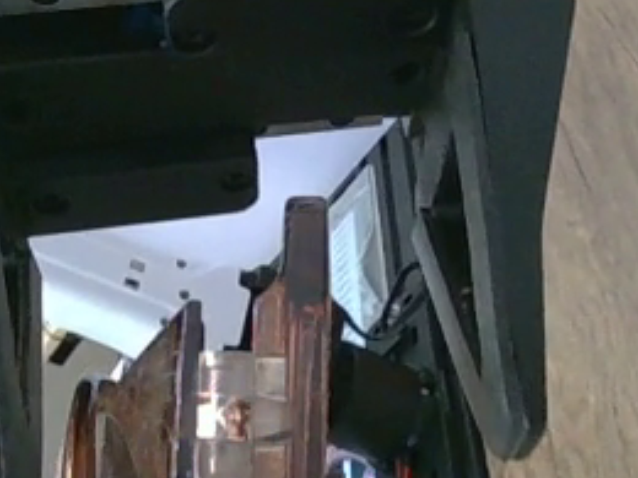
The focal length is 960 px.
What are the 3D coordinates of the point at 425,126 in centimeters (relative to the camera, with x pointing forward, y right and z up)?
(19.4, 2.1, 2.3)

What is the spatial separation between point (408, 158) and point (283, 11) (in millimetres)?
622

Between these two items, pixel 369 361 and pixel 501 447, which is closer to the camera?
pixel 501 447

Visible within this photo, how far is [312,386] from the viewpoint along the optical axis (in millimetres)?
81

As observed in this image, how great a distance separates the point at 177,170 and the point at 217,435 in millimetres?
123

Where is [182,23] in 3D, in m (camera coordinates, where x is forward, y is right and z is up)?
(0.163, -0.024, 0.037)

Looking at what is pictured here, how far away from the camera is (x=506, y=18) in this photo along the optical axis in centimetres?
15.8

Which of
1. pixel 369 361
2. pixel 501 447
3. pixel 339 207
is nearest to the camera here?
pixel 501 447

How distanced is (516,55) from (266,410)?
0.096 m

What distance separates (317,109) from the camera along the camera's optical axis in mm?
197

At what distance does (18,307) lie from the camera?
164 mm

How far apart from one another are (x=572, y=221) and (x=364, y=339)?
0.198 meters

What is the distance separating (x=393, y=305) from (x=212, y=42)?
20.69 inches

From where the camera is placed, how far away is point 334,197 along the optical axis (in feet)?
2.882

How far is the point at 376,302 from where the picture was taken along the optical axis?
28.51 inches

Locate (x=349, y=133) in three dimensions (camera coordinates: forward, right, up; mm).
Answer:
(851, 27, 94)

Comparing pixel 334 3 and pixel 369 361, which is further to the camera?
pixel 369 361

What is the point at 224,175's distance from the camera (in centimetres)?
20.3

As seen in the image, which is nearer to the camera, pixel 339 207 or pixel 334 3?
pixel 334 3

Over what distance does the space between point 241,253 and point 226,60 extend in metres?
0.758

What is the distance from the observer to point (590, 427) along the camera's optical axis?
482mm

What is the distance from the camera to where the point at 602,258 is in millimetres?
524

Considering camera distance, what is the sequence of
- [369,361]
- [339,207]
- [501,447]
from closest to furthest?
[501,447] → [369,361] → [339,207]
